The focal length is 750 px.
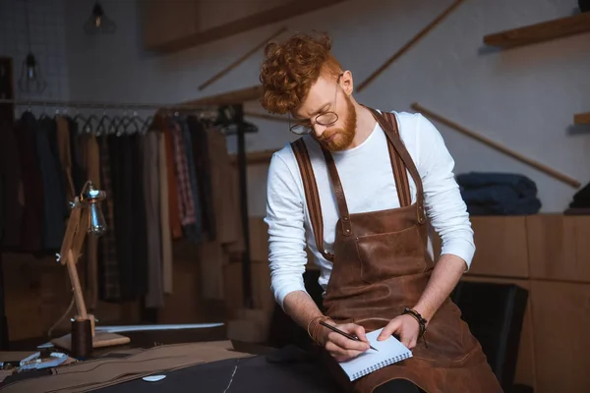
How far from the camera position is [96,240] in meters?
4.47

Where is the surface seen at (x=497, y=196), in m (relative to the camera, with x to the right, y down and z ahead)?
(0.95, 0.00, 3.51)

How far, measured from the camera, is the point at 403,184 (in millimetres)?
1909

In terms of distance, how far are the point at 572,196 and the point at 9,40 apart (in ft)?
18.8

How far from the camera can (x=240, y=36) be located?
5621 millimetres

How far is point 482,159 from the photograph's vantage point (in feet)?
13.2

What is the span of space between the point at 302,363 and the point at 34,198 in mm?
2788

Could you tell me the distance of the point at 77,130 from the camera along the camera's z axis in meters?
4.46

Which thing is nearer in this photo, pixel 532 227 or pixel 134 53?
pixel 532 227

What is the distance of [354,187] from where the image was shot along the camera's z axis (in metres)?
1.92

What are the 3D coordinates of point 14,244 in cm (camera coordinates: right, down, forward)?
(-155, 26, 412)

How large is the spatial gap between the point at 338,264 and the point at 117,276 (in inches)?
116

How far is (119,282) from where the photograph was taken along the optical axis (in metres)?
4.54

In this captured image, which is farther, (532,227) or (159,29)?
(159,29)

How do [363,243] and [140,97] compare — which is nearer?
[363,243]

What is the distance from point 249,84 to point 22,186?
196cm

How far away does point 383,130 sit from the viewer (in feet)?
6.39

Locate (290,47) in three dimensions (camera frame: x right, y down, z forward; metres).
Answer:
(-0.01, -0.37, 1.85)

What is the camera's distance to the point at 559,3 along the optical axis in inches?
143

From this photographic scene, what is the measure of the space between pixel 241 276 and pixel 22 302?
1.45m

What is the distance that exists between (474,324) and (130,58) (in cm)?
473

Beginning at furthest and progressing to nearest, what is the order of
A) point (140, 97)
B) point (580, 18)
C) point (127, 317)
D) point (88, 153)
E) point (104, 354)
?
point (140, 97) > point (127, 317) > point (88, 153) > point (580, 18) > point (104, 354)

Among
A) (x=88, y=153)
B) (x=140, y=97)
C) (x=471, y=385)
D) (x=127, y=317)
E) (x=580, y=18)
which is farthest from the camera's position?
(x=140, y=97)
